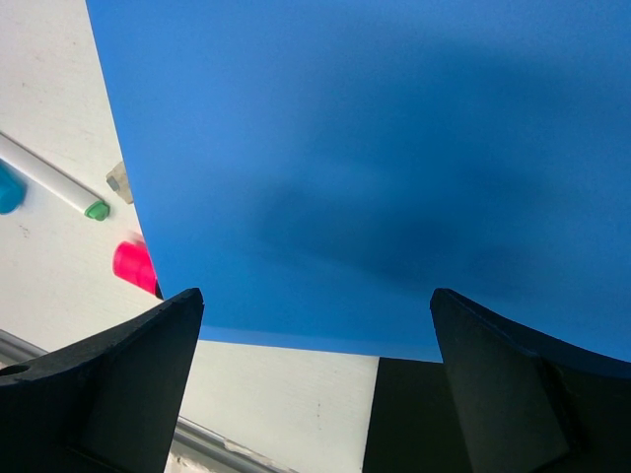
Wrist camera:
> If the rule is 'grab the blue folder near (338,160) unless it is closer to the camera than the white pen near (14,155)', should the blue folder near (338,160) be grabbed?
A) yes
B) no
B
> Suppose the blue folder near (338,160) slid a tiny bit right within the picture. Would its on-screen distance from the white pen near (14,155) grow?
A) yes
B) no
A
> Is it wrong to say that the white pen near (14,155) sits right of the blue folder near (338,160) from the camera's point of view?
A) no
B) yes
B
